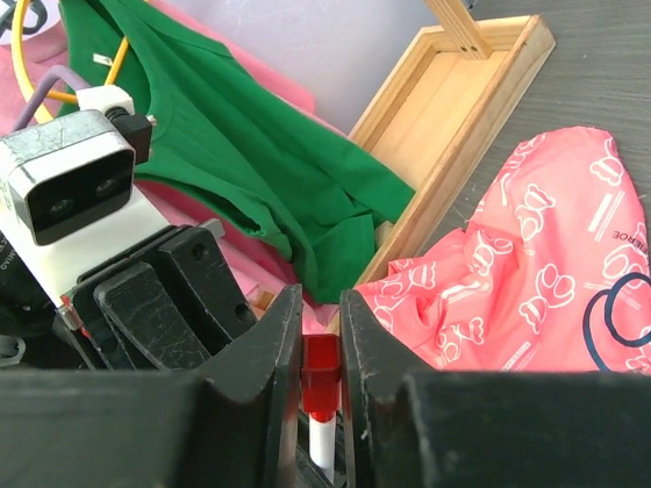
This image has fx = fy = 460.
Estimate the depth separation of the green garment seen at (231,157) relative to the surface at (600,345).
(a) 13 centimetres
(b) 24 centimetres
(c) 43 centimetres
(a) 13 centimetres
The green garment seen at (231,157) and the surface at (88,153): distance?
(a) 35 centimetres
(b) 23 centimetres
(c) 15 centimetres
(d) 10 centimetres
(a) 35 centimetres
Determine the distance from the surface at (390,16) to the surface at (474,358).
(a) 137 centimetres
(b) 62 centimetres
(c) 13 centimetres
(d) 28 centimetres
(b) 62 centimetres
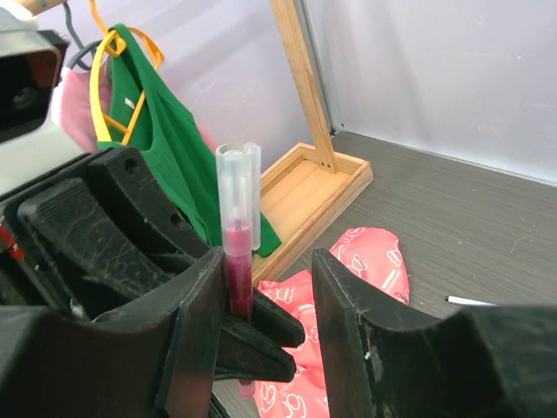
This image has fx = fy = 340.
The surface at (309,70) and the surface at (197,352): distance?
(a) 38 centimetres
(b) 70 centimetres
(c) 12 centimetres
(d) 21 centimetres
(b) 70 centimetres
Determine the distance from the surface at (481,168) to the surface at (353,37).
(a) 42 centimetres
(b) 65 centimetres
(a) 42 centimetres
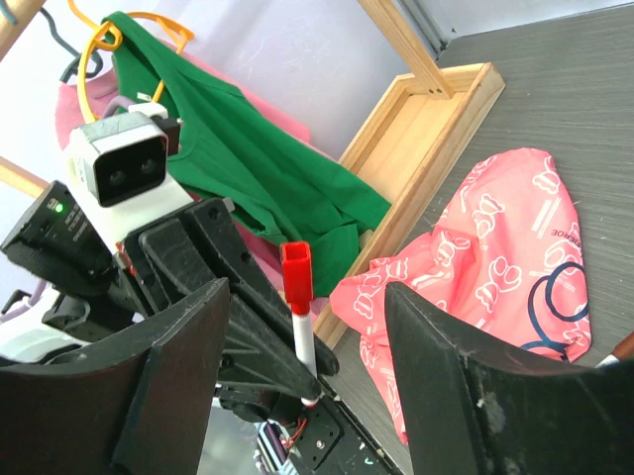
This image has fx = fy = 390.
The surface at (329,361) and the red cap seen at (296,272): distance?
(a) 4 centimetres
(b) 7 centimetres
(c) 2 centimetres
(b) 7 centimetres
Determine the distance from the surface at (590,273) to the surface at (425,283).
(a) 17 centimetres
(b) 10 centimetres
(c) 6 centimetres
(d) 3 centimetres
(a) 17 centimetres
